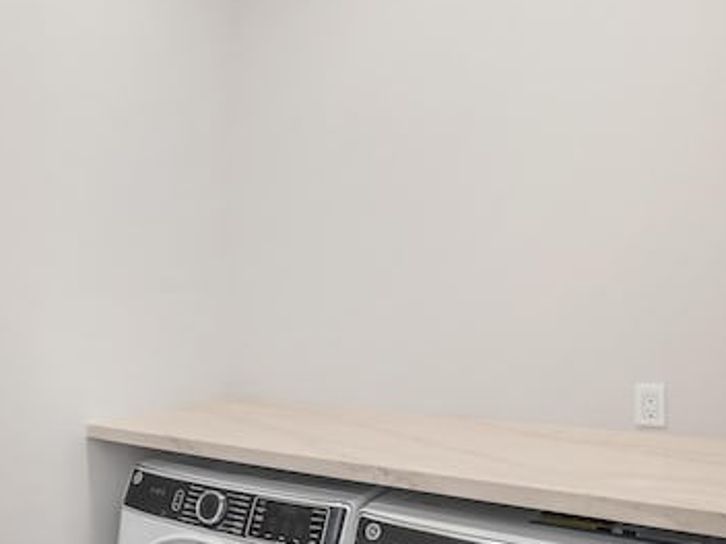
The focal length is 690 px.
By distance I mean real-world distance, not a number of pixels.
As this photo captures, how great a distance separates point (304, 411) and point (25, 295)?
876 mm

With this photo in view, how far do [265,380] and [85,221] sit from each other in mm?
786

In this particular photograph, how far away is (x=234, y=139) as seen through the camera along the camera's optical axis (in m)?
2.22

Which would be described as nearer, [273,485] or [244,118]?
[273,485]

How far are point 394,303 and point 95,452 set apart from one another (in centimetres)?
91

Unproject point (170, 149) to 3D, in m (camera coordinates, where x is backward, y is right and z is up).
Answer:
(-1.94, -0.55, 0.35)

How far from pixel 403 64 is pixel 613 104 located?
570 millimetres

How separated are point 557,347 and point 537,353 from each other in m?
0.05

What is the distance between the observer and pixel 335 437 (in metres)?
1.60

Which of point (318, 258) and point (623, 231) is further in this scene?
point (318, 258)

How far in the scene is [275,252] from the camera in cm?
215

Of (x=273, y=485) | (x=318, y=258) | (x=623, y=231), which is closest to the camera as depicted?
(x=273, y=485)

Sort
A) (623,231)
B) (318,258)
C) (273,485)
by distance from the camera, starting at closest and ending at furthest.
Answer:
1. (273,485)
2. (623,231)
3. (318,258)

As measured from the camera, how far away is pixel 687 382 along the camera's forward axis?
1688 mm

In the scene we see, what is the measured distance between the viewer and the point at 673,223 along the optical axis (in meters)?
1.72

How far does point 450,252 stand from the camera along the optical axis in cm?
193

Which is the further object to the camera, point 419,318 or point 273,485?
point 419,318

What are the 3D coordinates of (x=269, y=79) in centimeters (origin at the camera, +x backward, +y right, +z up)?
(-219, -30, 60)

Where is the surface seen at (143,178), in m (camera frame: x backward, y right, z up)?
(-1.82, -0.60, 0.25)

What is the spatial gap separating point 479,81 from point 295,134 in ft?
1.83

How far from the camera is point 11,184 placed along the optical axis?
56.1 inches

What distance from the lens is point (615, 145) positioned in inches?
70.3

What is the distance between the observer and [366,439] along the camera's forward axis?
1592 millimetres
